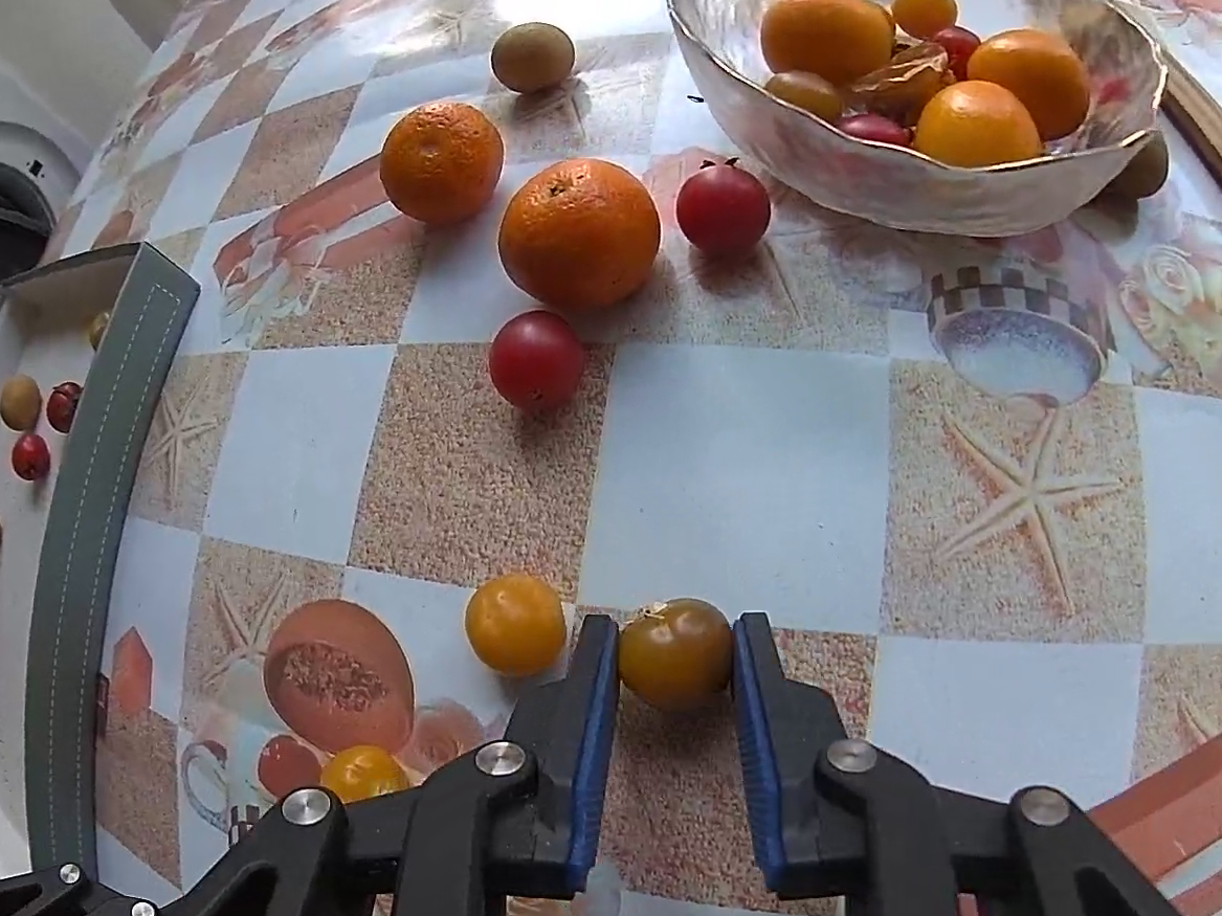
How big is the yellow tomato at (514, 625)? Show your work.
Physical size ≈ 2.1 cm
Endpoints: (507, 575), (522, 675)
Size in pixels = sqrt((522 - 507)^2 + (675 - 575)^2) = 101 px
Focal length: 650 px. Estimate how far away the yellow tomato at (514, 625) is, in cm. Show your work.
Distance from the camera = focal length * physical size / size in pixels = 650 * 2.1 / 101 = 13.5 cm
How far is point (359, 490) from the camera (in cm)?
15.8
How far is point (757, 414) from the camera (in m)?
0.145
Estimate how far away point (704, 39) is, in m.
0.143
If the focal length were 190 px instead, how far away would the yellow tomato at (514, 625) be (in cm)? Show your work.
Distance from the camera = focal length * physical size / size in pixels = 190 * 2.1 / 101 = 4.0 cm
